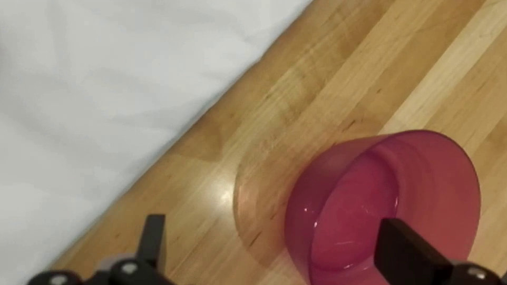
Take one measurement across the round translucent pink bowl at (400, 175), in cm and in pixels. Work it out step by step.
Actual span ~ 12.9 cm
Edge pixels: (286, 214), (474, 235)
Apparent span = sqrt((474 - 286)**2 + (235 - 214)**2) = 189 px
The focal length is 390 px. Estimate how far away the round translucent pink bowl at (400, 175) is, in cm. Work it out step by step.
Depth = focal length * actual span / apparent span = 390 * 12.9 / 189 = 26.6 cm
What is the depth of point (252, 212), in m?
0.24
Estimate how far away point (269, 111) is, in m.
0.23
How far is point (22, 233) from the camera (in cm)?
19.5
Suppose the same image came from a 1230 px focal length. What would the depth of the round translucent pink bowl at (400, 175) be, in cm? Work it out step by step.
Depth = focal length * actual span / apparent span = 1230 * 12.9 / 189 = 84.0 cm
